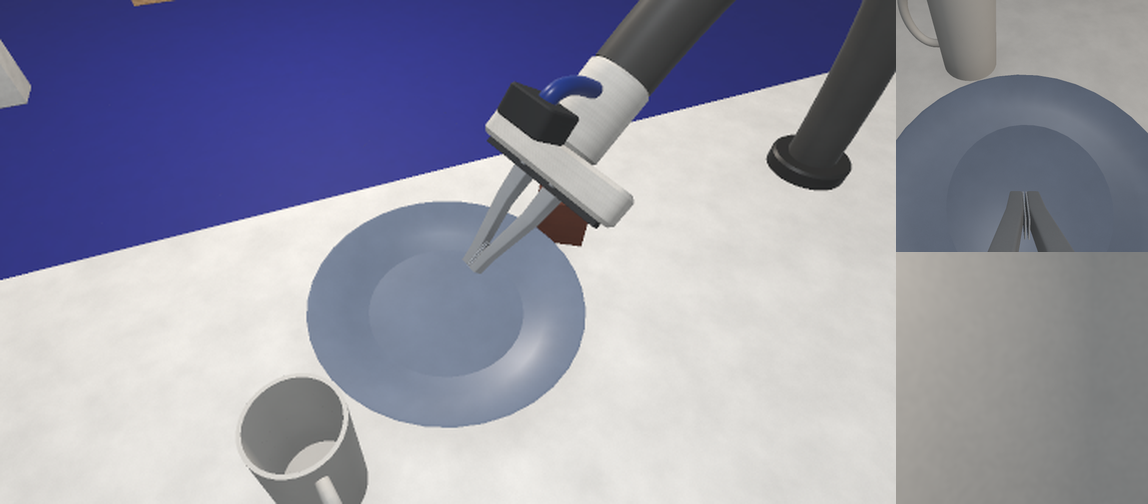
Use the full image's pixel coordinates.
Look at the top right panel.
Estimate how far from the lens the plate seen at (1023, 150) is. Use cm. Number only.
22.1
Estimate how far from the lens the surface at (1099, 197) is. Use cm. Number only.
20.3
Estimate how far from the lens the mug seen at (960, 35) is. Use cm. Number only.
21.4
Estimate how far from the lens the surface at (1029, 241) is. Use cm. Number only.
17.8
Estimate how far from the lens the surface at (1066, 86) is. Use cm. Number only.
24.7
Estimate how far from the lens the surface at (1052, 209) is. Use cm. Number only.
19.3
